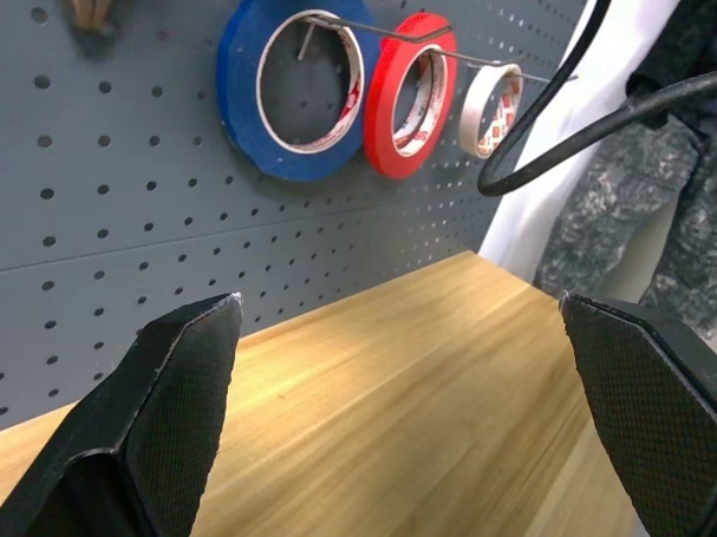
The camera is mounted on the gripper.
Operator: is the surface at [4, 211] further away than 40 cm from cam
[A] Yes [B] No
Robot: [B]
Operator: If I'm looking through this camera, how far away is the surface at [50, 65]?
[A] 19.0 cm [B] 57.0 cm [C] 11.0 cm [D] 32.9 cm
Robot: [A]
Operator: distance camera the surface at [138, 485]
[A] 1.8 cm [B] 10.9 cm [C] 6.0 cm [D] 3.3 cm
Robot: [C]
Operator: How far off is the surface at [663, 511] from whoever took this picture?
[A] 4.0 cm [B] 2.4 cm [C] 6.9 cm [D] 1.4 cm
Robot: [C]
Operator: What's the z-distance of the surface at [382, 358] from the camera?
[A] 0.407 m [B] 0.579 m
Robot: [A]
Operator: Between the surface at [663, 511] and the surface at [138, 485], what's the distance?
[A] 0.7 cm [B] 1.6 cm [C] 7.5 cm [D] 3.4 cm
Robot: [C]
